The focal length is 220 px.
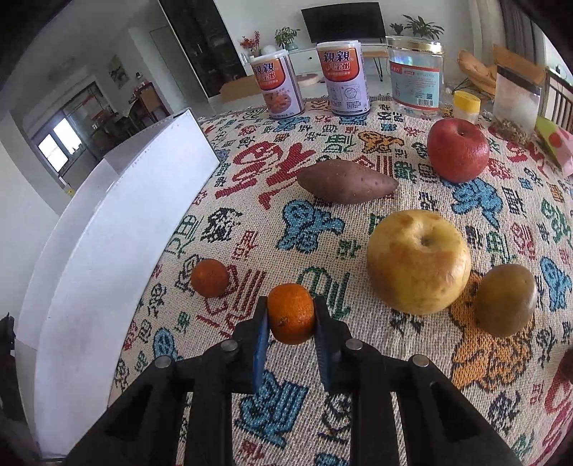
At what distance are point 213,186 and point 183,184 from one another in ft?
0.130

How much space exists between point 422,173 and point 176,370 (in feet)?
0.783

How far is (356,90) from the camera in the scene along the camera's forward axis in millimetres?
237

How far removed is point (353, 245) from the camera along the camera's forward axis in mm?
162

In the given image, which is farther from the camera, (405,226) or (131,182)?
(131,182)

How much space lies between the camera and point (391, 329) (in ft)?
0.395

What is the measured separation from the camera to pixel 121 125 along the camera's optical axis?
8.521 ft

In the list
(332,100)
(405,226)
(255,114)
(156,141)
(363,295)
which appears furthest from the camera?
(255,114)

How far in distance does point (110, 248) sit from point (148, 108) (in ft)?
13.242

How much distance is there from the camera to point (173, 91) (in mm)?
2705

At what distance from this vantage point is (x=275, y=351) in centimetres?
13.4

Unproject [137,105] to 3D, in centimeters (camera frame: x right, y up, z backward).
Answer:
(-259.2, 240.4, -251.4)

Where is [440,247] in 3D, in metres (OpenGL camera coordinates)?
(0.072, -0.001, -0.088)

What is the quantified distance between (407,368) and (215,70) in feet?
11.217

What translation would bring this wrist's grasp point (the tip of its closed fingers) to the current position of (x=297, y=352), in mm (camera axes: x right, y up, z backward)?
(4, -32, -1)

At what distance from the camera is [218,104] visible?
227.8 cm

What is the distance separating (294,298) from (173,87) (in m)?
4.252

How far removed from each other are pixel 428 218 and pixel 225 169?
0.835 ft

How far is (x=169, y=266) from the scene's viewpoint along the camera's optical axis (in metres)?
0.206

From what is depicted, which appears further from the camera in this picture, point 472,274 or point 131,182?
point 131,182

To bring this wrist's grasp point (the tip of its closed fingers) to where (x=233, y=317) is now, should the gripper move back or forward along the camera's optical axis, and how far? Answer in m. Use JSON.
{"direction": "forward", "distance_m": 0.027}

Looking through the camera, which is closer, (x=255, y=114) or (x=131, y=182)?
(x=131, y=182)

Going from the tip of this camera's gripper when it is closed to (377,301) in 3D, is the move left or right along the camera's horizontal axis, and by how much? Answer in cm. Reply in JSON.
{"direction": "right", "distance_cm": 5.6}

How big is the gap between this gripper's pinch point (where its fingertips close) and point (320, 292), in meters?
0.028

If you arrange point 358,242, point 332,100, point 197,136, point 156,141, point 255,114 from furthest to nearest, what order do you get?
point 255,114
point 332,100
point 197,136
point 156,141
point 358,242

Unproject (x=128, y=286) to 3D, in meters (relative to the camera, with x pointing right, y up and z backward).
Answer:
(-0.168, -0.042, -0.183)

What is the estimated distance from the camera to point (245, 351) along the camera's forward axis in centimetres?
7.6
